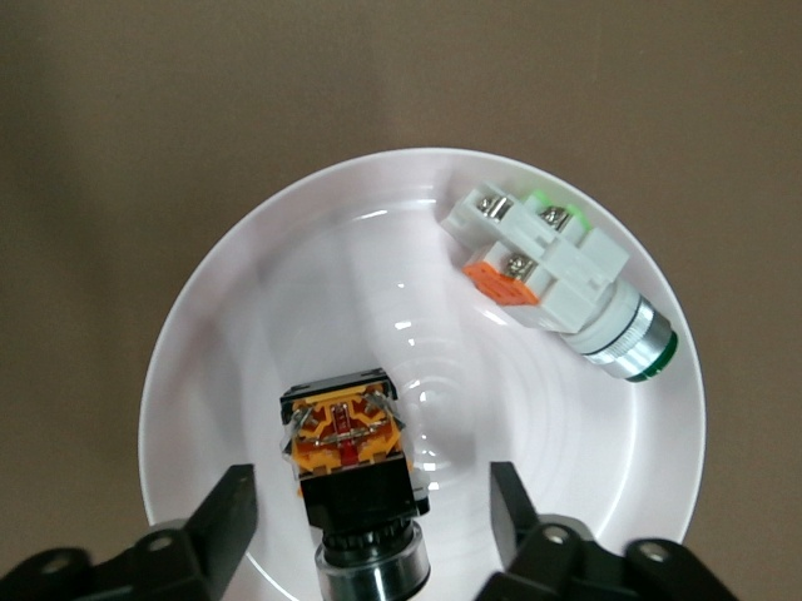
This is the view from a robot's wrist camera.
fingertips to the orange switch at 351,452 (inches):
1
